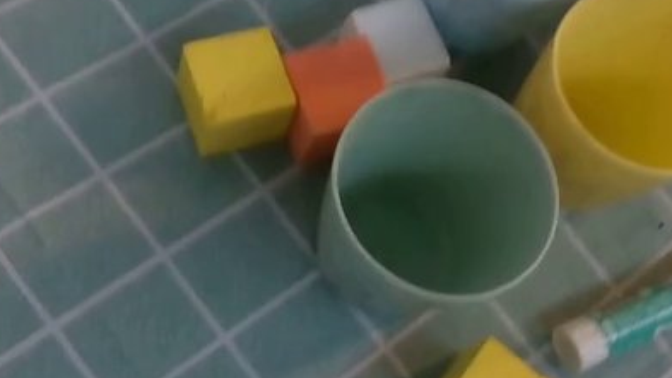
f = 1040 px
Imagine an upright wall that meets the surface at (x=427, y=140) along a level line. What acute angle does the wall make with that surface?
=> 4°.
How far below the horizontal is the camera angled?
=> 67°.
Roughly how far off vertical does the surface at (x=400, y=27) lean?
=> 87°.
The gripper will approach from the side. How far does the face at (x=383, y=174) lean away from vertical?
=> 12°.
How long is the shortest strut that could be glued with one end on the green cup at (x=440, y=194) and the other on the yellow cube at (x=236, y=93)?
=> 2.3 centimetres.
